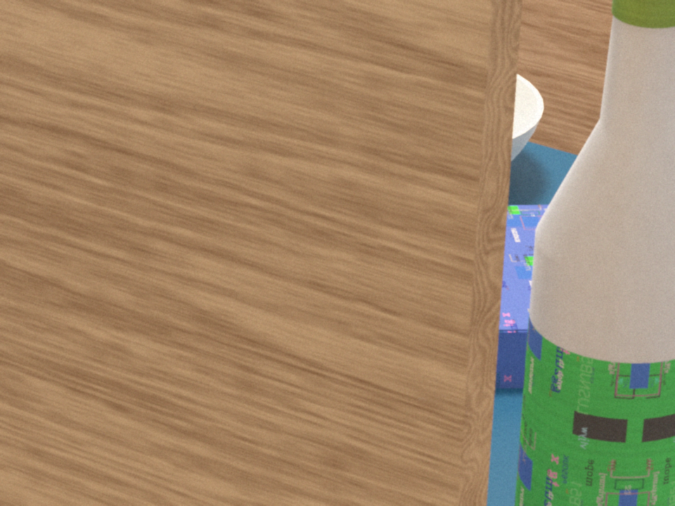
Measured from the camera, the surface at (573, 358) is 125 centimetres away.
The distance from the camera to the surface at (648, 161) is 122 centimetres.
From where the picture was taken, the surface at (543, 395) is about 126 centimetres away.
